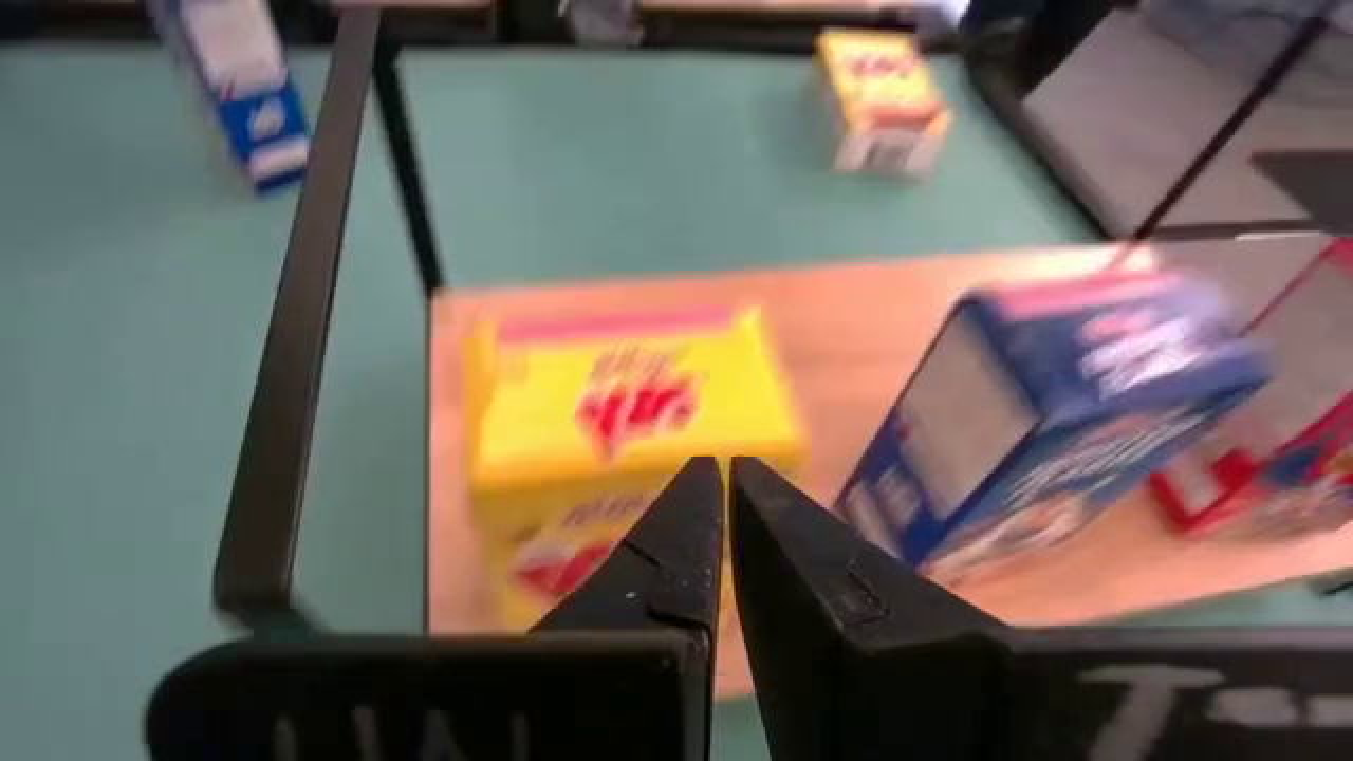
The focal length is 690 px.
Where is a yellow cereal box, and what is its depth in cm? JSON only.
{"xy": [607, 398], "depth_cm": 14.6}
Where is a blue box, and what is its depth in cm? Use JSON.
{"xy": [1079, 377], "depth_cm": 16.6}
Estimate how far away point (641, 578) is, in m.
0.067
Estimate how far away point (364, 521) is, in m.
0.293
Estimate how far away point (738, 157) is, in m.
0.482
